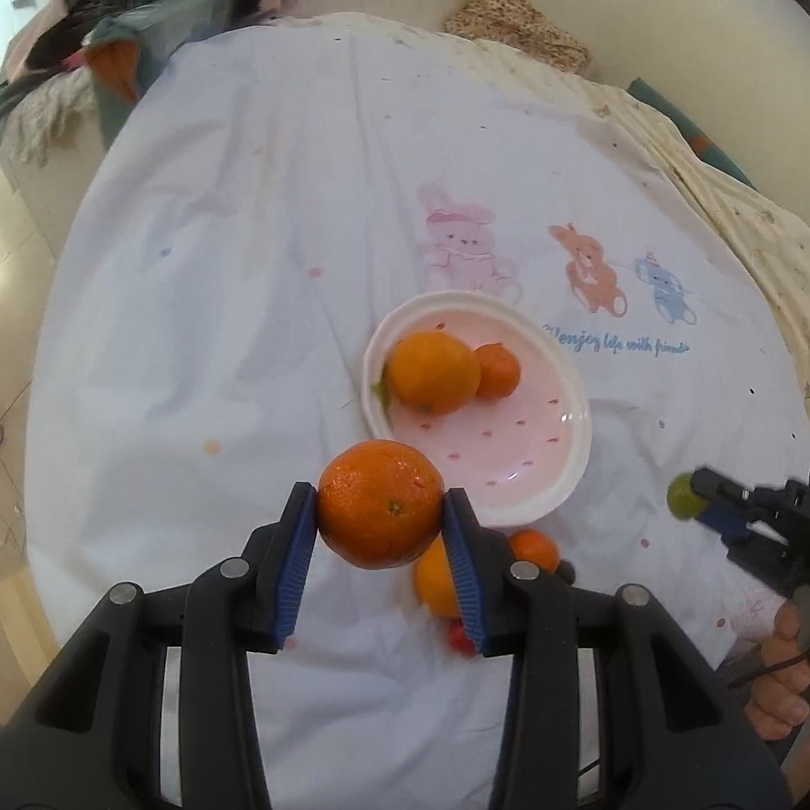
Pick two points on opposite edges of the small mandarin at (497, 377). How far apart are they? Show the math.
Physical span: about 4.6 cm
Opposite edges: (496, 342), (499, 398)
Span in the image = sqrt((499 - 496)^2 + (398 - 342)^2) = 56 px
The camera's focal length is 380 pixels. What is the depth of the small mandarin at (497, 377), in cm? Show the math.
Distance from the camera = focal length * physical span / span in the image = 380 * 4.6 / 56 = 31.2 cm
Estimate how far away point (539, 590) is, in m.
0.069
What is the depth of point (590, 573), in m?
0.257
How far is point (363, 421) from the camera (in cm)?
26.2
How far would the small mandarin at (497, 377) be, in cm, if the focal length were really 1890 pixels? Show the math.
Distance from the camera = focal length * physical span / span in the image = 1890 * 4.6 / 56 = 155.2 cm
